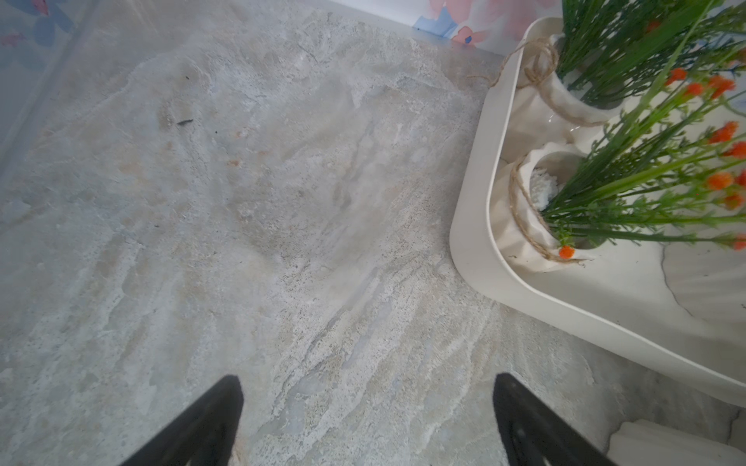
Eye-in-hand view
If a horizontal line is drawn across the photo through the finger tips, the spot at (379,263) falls above it.
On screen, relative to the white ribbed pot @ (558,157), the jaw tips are lower.
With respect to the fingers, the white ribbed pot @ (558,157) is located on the right.
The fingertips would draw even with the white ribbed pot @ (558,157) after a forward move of 0.14 m.
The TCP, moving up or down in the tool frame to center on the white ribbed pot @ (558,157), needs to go 0.05 m up.
